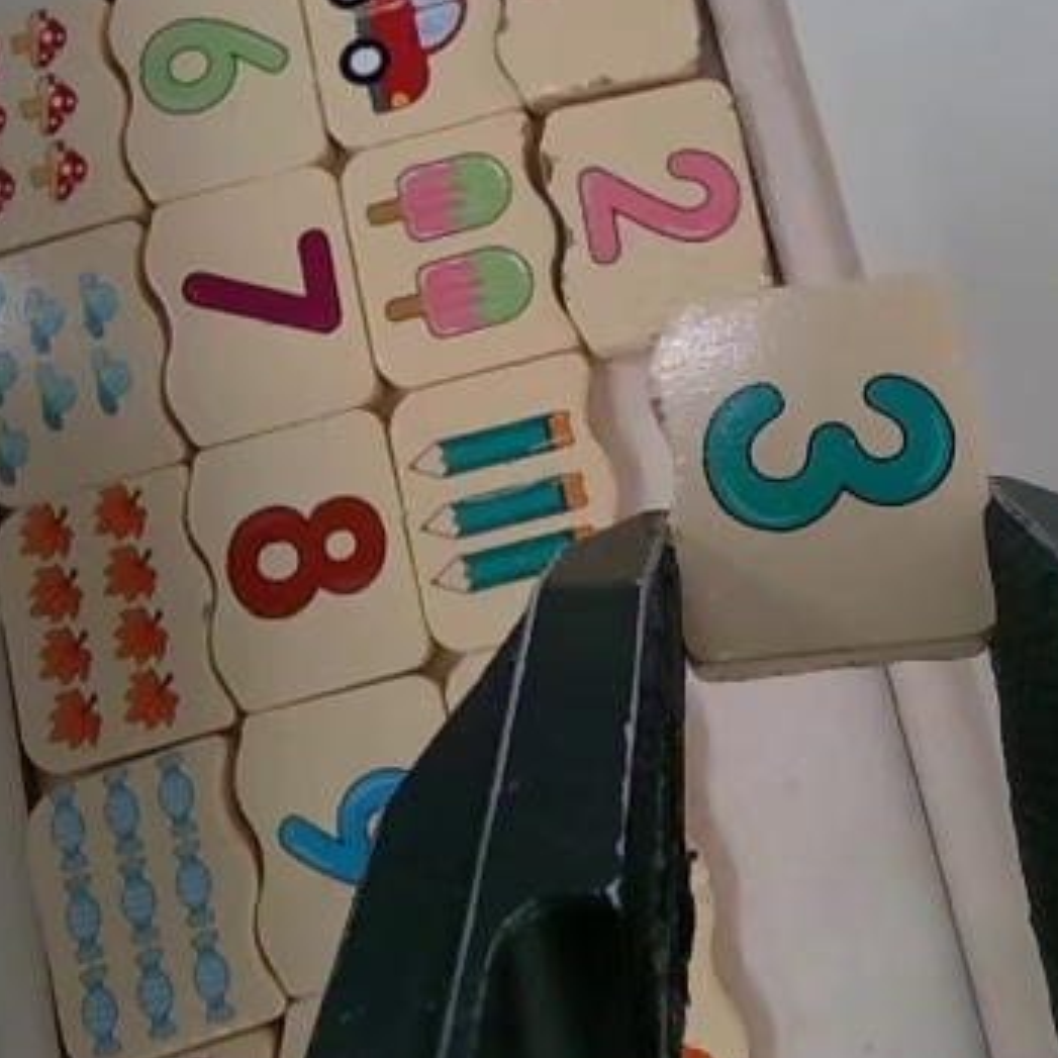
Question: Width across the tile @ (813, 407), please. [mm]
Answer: About 26 mm.

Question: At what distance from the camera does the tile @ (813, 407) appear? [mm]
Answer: About 103 mm.

